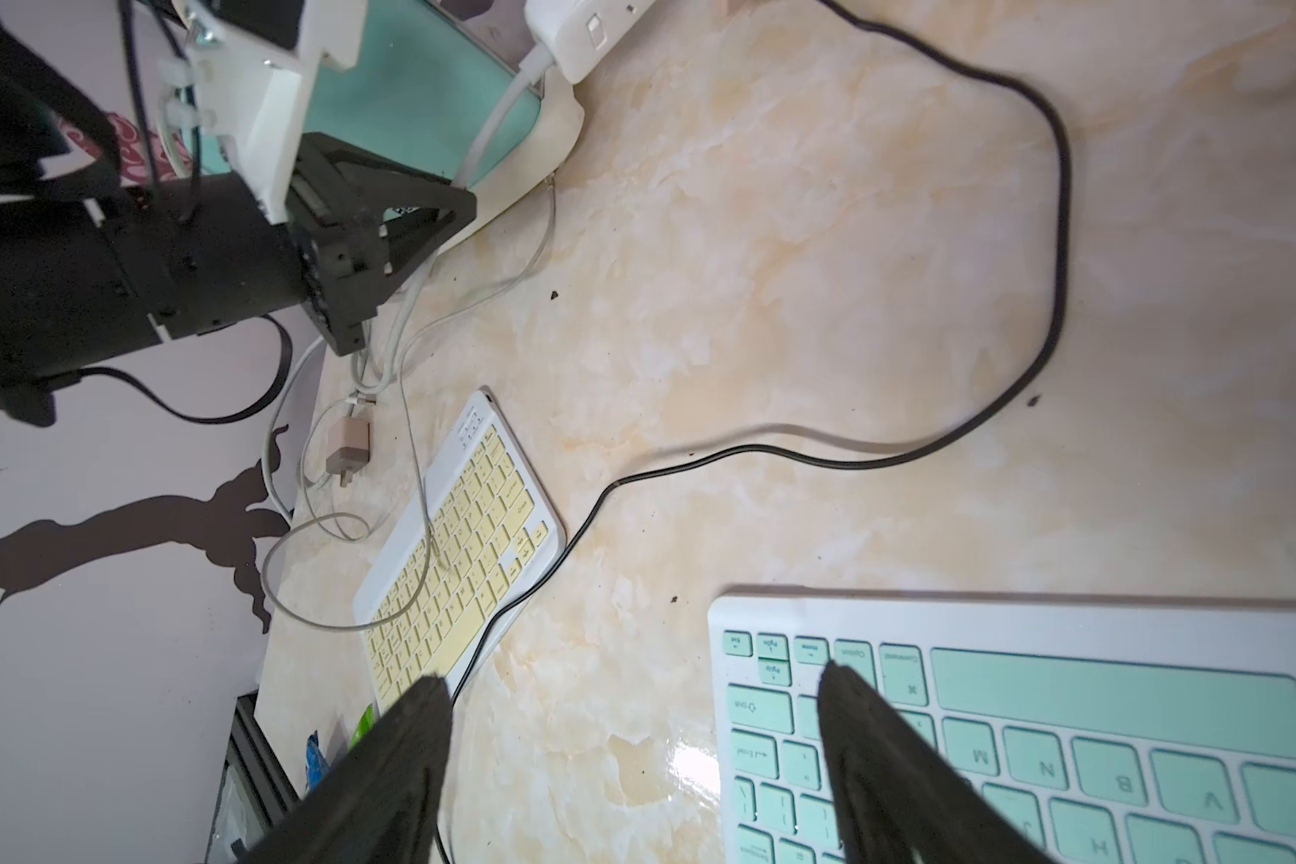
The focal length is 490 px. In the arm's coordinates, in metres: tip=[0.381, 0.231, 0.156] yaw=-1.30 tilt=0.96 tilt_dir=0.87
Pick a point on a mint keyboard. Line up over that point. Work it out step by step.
Mint keyboard: pixel (1145, 735)
Spot straight below the gripper: (847, 636)
Offset right in the image ≈ 0.081 m
Offset up in the image ≈ -0.021 m
Image right, in the arm's axes = (cos(yaw), sin(yaw)) = (cos(-1.30), sin(-1.30)) = (0.267, -0.964)
Image up, in the arm's axes = (-sin(yaw), cos(yaw)) = (0.964, 0.267)
Move = offset right × image right + offset up × image up = 0.081 × (0.267, -0.964) + (-0.021) × (0.964, 0.267) = (0.001, -0.084) m
New position = tip + move = (0.381, 0.231) + (0.001, -0.084) = (0.382, 0.147) m
Distance to move = √(0.001² + (-0.084)²) = 0.084 m
Lined up already (within 0.02 m)? 0.084 ≥ 0.02, so no
